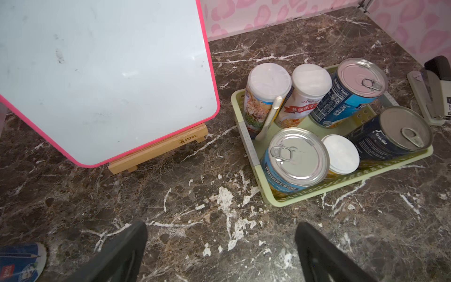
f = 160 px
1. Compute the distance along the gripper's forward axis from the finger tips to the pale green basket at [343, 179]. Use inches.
Roughly 5.6 inches ahead of the tips.
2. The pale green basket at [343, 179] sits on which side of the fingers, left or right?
Right, as far as I can tell.
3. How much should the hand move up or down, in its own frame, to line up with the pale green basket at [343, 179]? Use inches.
Go 3.3 inches down.
